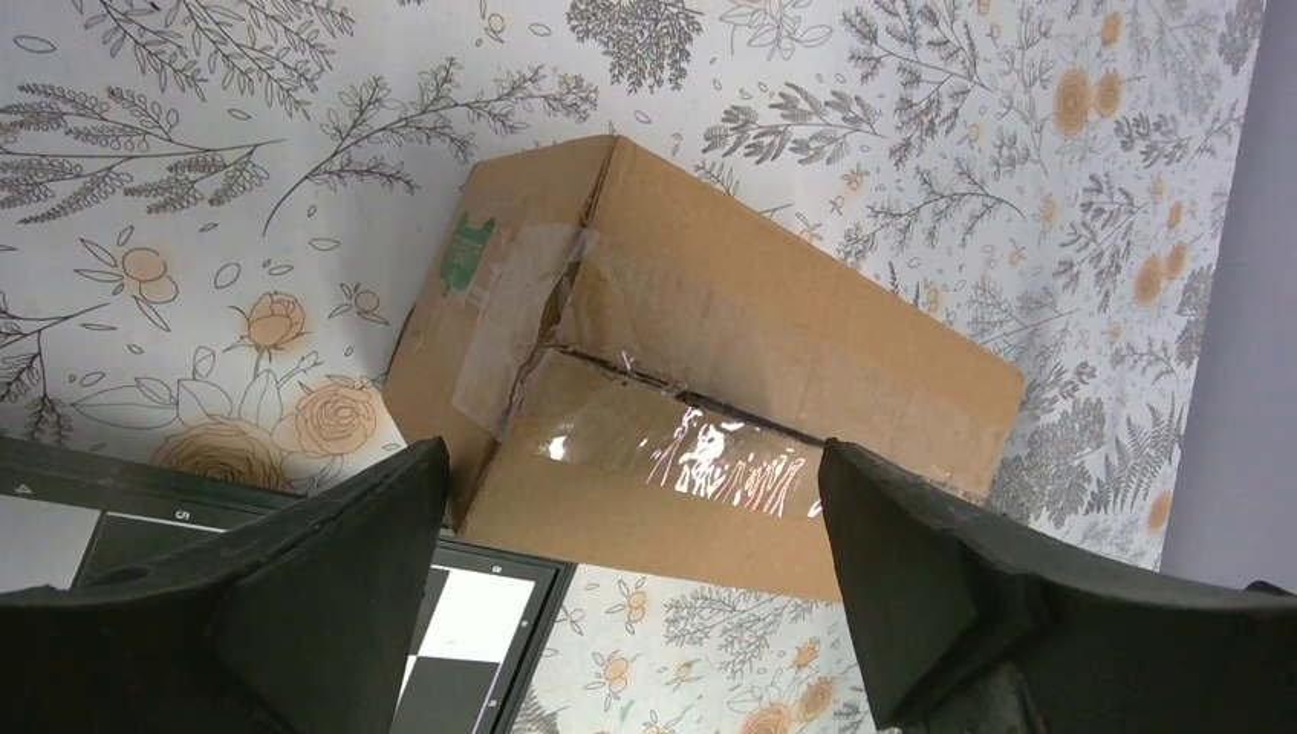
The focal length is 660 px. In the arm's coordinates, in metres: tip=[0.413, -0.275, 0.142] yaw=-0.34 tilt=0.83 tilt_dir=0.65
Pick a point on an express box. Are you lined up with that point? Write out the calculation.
Express box: at (719, 369)
Going straight down, the gripper lands at: (641, 456)
Error right in the image: about 0.022 m
Error up in the image: about 0.017 m
Image right, in the arm's axes = (cos(yaw), sin(yaw)) = (cos(-0.34), sin(-0.34)) = (0.943, -0.333)
Image up, in the arm's axes = (-sin(yaw), cos(yaw)) = (0.333, 0.943)
Move = error right * image right + error up * image up = 0.022 * (0.943, -0.333) + 0.017 * (0.333, 0.943) = (0.026, 0.009) m
Goal = tip + move = (0.413, -0.275) + (0.026, 0.009) = (0.439, -0.266) m
Length of the move = sqrt(0.026^2 + 0.009^2) = 0.028 m
Lined up (within 0.02 m)? 0.028 >= 0.02, so no
